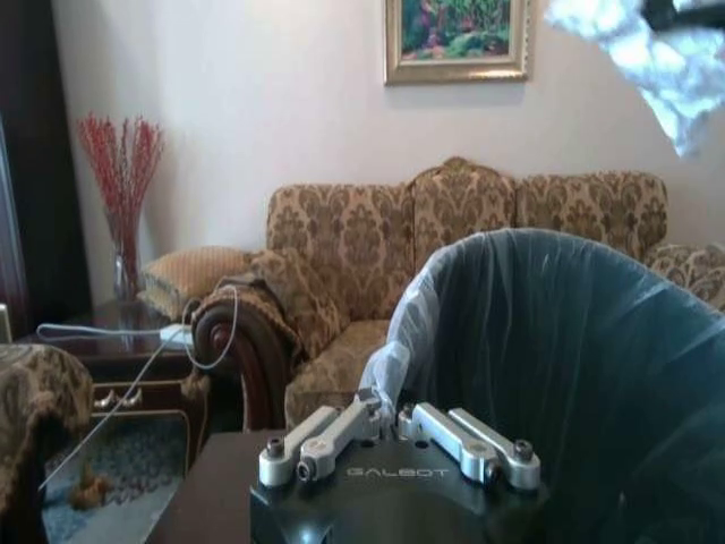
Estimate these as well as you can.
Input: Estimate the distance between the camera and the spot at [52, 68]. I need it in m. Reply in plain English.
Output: I'd estimate 2.00 meters.
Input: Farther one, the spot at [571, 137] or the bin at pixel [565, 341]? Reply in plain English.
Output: The spot at [571, 137] is deeper.
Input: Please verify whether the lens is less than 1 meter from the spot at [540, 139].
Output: no
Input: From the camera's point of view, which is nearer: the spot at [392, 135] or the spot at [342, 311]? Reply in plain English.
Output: That would be the spot at [342, 311].
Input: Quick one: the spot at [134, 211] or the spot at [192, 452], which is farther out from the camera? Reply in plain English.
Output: The spot at [134, 211], by depth.
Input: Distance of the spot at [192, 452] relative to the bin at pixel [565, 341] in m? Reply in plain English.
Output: Roughly 1.55 meters.
